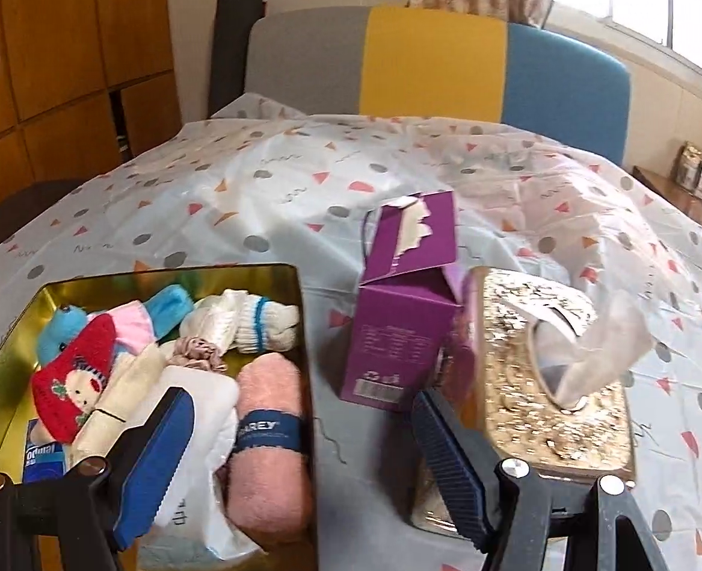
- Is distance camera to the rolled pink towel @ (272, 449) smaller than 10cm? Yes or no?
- no
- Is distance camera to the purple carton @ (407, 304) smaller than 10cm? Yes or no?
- no
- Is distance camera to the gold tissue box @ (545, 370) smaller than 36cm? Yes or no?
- yes
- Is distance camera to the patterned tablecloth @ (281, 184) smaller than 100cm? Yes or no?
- yes
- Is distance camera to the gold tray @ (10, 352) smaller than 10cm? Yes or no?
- no
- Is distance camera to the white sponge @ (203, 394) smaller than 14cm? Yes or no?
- no
